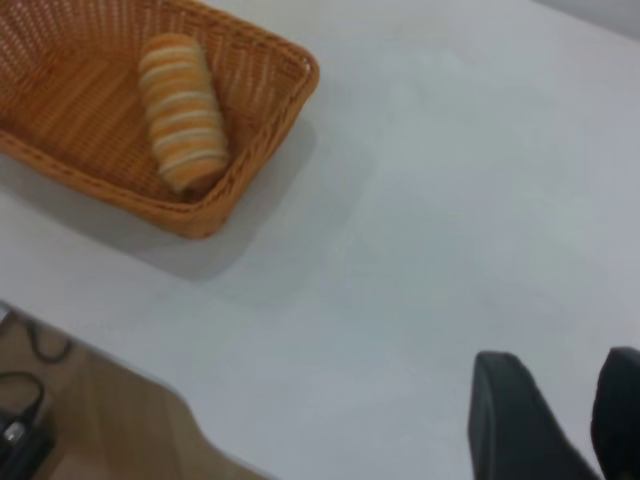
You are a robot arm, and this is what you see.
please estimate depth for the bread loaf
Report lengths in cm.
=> roughly 50.3 cm
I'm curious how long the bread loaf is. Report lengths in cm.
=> roughly 14.4 cm
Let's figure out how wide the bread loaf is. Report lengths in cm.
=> roughly 6.1 cm
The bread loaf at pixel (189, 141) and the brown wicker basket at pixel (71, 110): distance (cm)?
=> roughly 14.2 cm
